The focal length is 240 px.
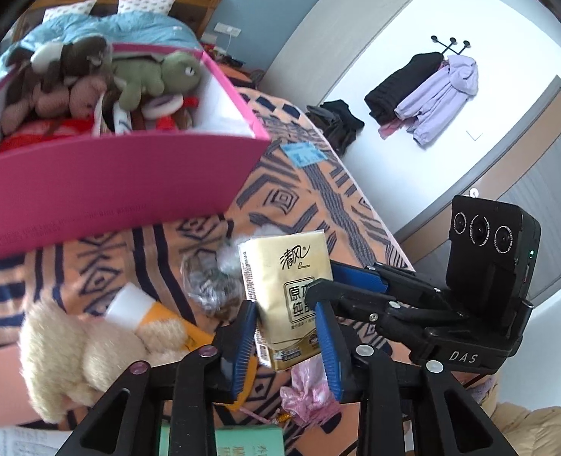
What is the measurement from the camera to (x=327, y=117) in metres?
1.454

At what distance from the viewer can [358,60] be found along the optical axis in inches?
55.54

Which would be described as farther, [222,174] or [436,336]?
[222,174]

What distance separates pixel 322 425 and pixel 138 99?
1.355 ft

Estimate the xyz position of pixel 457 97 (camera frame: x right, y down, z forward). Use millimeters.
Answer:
(1016, -799, 934)

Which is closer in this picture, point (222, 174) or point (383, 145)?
point (222, 174)

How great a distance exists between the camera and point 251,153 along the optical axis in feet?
0.645

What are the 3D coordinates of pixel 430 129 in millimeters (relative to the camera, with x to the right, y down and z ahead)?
(852, -593, 1075)

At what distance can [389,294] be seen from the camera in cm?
16.7

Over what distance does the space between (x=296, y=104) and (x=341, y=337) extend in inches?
84.82

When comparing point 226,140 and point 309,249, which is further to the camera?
point 226,140

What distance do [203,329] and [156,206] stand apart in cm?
11.5

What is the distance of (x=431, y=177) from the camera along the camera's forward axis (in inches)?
47.58

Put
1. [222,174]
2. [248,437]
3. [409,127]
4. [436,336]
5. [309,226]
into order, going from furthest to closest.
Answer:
[409,127]
[309,226]
[222,174]
[248,437]
[436,336]

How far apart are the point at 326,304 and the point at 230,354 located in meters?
0.056

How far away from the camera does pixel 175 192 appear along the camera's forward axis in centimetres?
18.9

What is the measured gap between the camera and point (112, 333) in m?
0.096

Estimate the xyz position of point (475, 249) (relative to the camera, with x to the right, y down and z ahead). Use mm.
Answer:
(138, 12, 124)

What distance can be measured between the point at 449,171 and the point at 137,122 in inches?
58.43

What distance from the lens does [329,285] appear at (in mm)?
120

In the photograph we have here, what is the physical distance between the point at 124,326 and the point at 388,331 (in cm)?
16.7

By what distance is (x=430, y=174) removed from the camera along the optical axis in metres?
1.210

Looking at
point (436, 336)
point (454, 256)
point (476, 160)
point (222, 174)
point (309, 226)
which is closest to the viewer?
point (436, 336)
